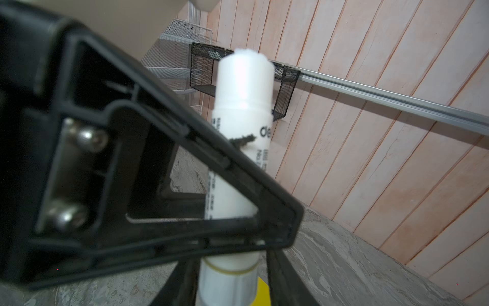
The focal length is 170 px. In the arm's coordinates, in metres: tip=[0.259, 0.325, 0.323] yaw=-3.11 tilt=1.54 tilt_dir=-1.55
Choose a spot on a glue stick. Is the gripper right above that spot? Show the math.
Glue stick: at (243, 106)
Going straight down, the gripper lands at: (230, 247)
Error right in the image ~ -0.007 m (as if seen from straight overhead; perspective puts the point's pixel right of the landing spot)
Error up in the image ~ 0.002 m
Image right, in the arm's axes = (cos(yaw), sin(yaw)) = (cos(-3.11), sin(-3.11)) = (-1.000, -0.032)
Image up, in the arm's axes = (-sin(yaw), cos(yaw)) = (0.032, -1.000)
Move = error right * image right + error up * image up = -0.007 * (-1.000, -0.032) + 0.002 * (0.032, -1.000) = (0.007, -0.002) m
New position = tip + move = (0.259, 0.325) + (0.007, -0.002) = (0.266, 0.323) m
Distance to move = sqrt(0.007**2 + (-0.002)**2) = 0.007 m
Lined up (within 0.02 m)? 0.007 < 0.02, so yes
